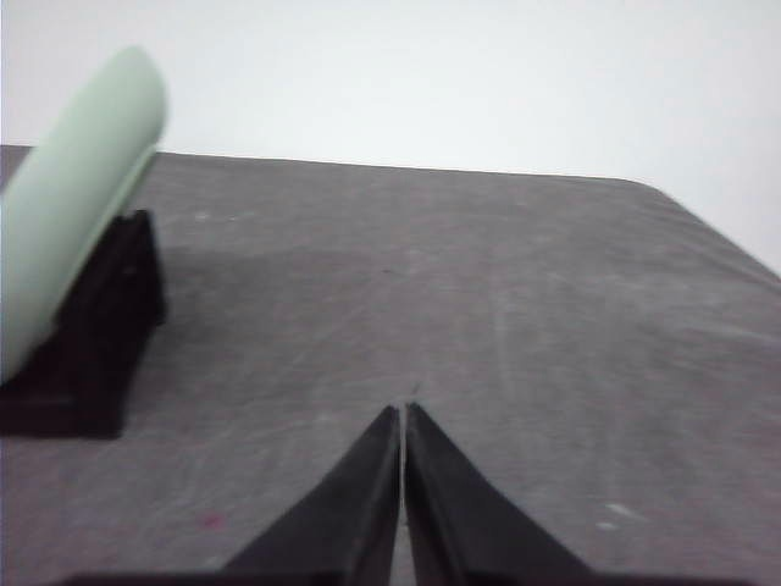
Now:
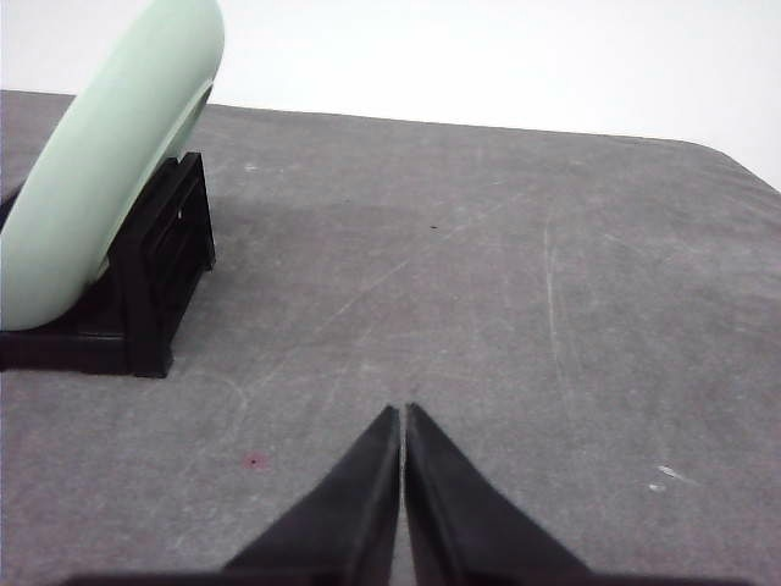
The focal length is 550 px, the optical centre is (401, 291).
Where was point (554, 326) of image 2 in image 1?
[506, 367]
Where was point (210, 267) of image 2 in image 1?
[162, 322]
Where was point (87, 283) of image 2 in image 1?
[34, 349]
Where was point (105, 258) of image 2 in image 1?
[51, 323]
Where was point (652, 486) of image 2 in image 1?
[602, 525]
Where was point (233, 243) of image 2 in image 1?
[186, 295]
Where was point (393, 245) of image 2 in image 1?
[348, 291]
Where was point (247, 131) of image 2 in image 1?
[199, 178]
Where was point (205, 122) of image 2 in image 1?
[156, 172]
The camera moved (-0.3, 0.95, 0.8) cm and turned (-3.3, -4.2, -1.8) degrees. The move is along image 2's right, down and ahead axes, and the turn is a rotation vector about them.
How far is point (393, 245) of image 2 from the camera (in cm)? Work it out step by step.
In image 1: (348, 291)
Lens distortion: small
Corrected for the turn = (348, 291) rotated by (3.3, 4.2, 1.8) degrees = (389, 258)
Shift in y = 258 − 245 = 13 px
Pixels from centre = 258 − 291 = -33 px
Depth = (focal length × move down − pixels from centre × move ahead) ÷ shift = (550 × 0.95 − (-33) × 0.8) ÷ 13 = (522.5 − (-26.4)) ÷ 13 = 548.9 ÷ 13 = 42.2 cm
